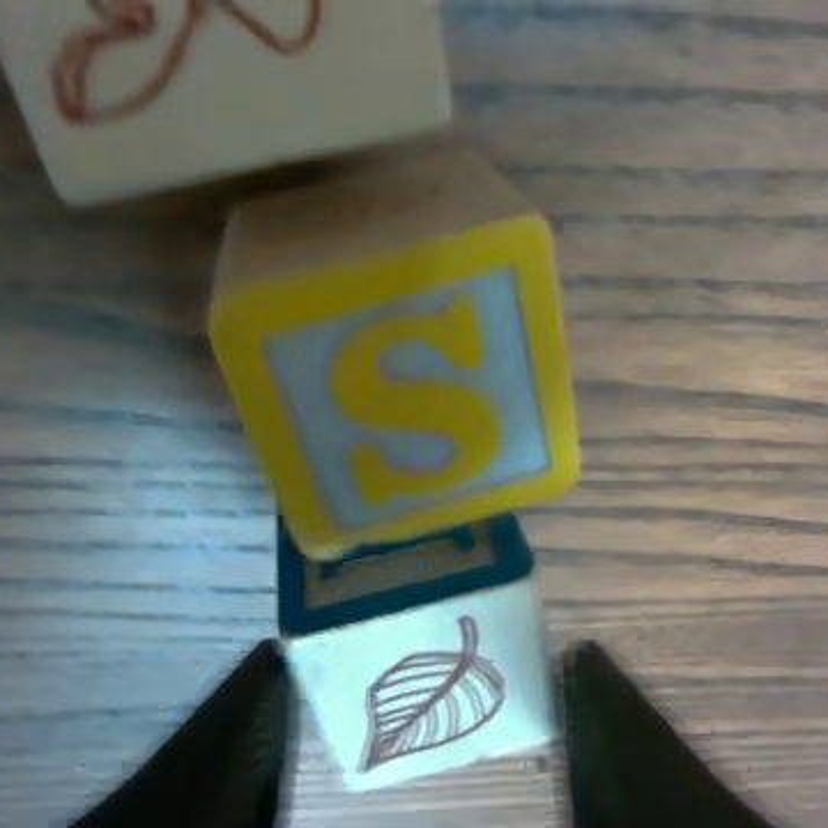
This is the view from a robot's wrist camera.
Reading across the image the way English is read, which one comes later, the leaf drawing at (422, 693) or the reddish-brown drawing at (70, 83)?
the leaf drawing
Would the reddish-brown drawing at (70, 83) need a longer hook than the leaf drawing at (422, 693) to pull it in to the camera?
no
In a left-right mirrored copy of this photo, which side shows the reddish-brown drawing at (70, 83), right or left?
right
